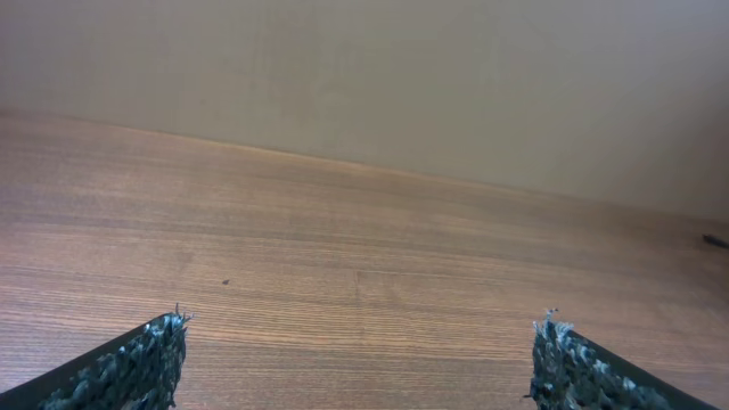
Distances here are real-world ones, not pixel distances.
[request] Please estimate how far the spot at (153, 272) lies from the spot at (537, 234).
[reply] 50.4 centimetres
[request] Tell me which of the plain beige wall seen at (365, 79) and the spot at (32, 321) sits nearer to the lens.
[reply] the spot at (32, 321)
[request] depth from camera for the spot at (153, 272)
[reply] 32.7 centimetres
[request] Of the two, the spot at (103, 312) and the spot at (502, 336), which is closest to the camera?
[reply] the spot at (103, 312)
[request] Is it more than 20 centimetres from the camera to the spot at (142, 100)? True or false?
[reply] true
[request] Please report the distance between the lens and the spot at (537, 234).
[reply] 55.7 centimetres
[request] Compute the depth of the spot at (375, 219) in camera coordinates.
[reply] 49.2 centimetres
